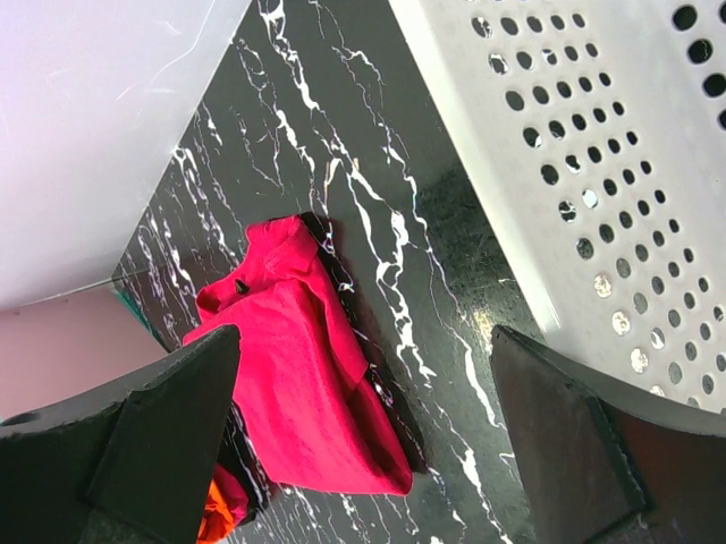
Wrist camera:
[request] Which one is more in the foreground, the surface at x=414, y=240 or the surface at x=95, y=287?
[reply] the surface at x=414, y=240
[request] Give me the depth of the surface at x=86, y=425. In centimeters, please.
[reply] 7.0 cm
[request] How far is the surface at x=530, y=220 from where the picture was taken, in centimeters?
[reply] 12.3 cm
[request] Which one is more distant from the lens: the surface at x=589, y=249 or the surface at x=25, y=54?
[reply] the surface at x=25, y=54
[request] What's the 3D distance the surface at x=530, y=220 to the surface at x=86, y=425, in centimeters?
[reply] 11.2 cm
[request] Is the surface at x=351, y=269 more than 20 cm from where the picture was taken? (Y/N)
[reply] Y
